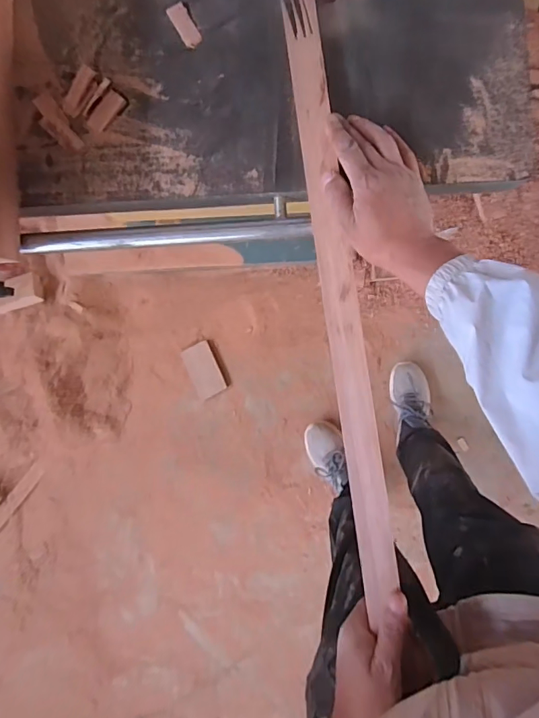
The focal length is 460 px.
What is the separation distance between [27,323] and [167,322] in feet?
1.190

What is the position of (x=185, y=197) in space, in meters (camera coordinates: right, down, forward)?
(-0.083, -0.173, 0.480)

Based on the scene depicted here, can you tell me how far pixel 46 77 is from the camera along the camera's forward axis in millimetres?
489

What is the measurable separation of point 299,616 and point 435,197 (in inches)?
46.42

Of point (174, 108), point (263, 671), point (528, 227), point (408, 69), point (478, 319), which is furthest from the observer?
point (263, 671)

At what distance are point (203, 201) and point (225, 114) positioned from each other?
95mm

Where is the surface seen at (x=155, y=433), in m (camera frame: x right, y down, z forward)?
(-0.293, 0.185, 1.385)

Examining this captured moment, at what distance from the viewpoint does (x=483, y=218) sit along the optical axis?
1173mm

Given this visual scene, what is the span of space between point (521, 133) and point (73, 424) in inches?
50.41

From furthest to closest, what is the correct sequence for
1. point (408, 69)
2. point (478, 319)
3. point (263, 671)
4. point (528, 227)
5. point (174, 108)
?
point (263, 671)
point (528, 227)
point (174, 108)
point (408, 69)
point (478, 319)

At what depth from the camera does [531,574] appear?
555 mm

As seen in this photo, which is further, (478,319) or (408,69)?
(408,69)

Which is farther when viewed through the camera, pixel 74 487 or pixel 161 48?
pixel 74 487

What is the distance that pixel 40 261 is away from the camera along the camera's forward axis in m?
1.377

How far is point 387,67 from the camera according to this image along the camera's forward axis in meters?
0.434

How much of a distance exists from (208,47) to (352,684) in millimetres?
630

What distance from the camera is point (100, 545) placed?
140.8cm

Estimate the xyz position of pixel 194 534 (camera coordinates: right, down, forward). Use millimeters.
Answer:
(-181, 452, 1375)

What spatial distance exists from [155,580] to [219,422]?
1.440 feet

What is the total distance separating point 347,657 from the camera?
45.9 centimetres

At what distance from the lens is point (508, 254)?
3.883 ft

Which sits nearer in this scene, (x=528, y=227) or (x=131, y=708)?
(x=528, y=227)

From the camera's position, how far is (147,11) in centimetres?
46.5
